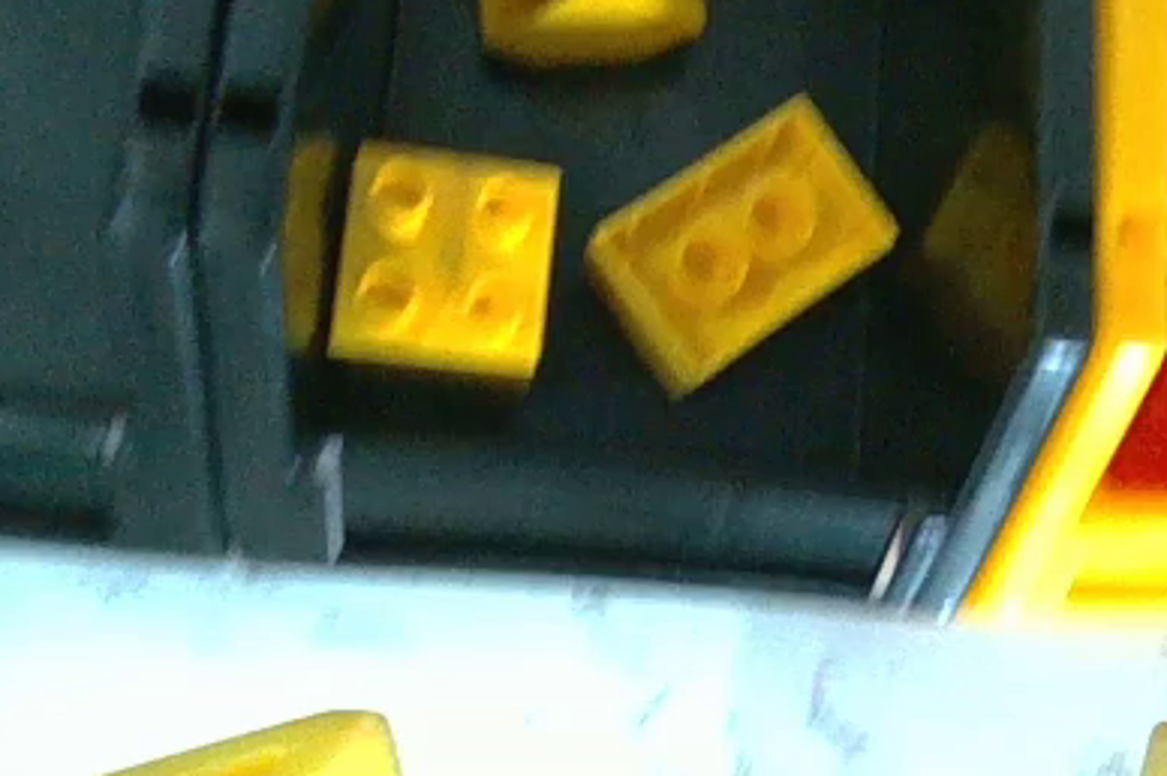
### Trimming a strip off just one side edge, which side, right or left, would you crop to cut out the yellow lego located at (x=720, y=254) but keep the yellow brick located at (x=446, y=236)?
right

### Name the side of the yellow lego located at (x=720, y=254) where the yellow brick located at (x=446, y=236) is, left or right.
left

